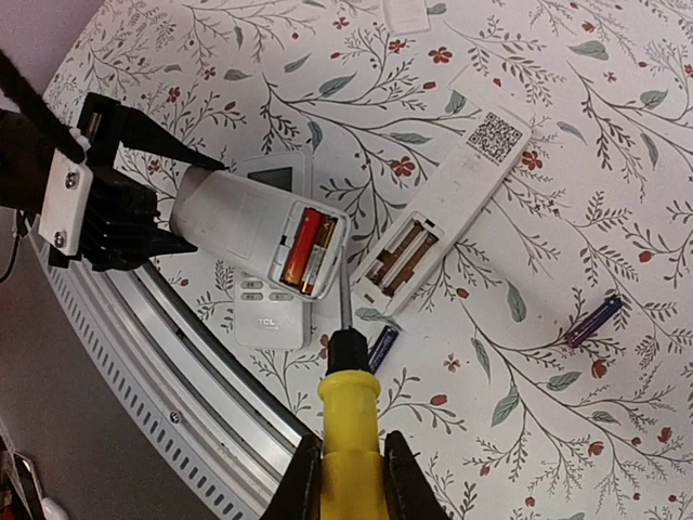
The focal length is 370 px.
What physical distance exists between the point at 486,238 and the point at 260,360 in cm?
17.9

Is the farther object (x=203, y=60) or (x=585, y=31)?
(x=203, y=60)

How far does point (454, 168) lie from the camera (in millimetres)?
213

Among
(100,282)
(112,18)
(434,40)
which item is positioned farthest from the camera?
(112,18)

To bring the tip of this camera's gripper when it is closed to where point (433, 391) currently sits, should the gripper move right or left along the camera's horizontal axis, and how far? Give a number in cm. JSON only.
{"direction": "right", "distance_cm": 5.3}

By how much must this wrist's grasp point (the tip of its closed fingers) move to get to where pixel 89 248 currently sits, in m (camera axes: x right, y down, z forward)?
(-0.103, -0.056, 0.028)

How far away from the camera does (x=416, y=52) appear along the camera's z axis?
0.819 ft

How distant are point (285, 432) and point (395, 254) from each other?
15.2 cm

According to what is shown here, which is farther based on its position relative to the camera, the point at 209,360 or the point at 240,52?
the point at 240,52

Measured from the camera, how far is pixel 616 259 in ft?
0.644

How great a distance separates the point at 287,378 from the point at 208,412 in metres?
0.083

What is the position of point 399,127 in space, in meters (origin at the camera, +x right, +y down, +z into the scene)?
(0.036, -0.092, 0.248)

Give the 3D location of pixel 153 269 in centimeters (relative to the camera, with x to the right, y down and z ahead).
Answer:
(-17.5, 1.0, 30.0)

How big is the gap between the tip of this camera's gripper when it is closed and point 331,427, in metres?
0.012

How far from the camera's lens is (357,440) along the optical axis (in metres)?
0.083

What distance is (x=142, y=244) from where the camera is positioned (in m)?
0.129

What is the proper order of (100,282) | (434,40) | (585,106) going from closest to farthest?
(585,106) < (434,40) < (100,282)

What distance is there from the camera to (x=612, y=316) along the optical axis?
0.194 meters

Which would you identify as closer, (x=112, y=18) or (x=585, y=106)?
(x=585, y=106)

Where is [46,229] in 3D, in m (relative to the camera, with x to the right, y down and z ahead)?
(-0.138, -0.013, 0.130)

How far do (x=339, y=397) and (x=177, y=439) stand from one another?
0.857ft

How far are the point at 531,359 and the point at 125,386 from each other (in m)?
0.345

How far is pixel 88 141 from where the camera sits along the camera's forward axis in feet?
0.522

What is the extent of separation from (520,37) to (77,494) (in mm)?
680

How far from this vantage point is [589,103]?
209 millimetres

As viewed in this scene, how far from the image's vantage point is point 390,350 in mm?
234

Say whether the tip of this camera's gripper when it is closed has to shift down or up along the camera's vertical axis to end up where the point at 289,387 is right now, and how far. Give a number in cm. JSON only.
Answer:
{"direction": "down", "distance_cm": 4.0}
